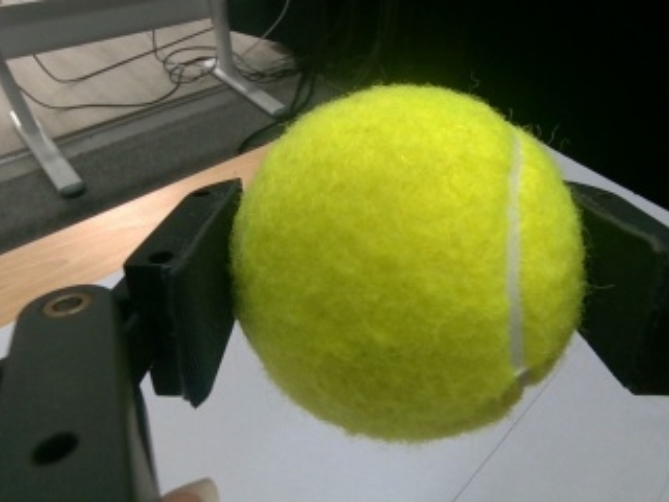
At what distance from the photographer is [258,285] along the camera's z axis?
87mm

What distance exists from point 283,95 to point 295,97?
6.1 cm

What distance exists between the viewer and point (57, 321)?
0.072 m

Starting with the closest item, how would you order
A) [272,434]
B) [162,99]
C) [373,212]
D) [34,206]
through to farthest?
[373,212]
[272,434]
[34,206]
[162,99]

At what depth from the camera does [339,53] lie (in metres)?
1.795

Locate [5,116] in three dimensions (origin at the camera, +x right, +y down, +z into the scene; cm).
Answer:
(-120.4, -49.5, 174.7)

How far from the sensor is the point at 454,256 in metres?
0.070

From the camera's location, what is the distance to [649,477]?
287mm

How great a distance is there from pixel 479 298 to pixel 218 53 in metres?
2.123

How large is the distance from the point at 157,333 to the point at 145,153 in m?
1.713

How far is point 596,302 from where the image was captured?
0.091m

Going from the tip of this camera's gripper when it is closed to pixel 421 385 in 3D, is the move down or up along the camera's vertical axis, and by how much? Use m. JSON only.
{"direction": "down", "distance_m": 0.027}

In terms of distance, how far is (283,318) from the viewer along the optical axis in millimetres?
83

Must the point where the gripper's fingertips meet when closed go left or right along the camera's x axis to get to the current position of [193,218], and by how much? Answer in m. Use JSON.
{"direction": "left", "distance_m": 0.041}

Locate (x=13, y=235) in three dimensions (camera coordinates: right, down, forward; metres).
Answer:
(-0.897, -0.044, 1.333)

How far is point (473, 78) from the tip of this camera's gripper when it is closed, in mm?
1428

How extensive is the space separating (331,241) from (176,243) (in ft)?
0.097

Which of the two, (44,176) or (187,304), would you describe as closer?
(187,304)

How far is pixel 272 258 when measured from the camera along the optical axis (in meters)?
0.083

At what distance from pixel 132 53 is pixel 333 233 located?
2.473m

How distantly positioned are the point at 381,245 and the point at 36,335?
0.172 feet

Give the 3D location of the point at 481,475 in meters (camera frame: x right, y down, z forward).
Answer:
(0.095, 0.144, 0.283)

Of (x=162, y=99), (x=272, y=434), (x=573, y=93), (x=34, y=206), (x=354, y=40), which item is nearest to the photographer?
(x=272, y=434)

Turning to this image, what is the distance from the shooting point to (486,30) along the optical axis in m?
1.273

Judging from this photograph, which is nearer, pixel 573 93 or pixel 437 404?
pixel 437 404

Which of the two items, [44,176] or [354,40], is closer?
[44,176]

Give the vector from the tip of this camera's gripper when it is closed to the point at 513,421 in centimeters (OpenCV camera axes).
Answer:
(11.3, 12.5, 20.2)
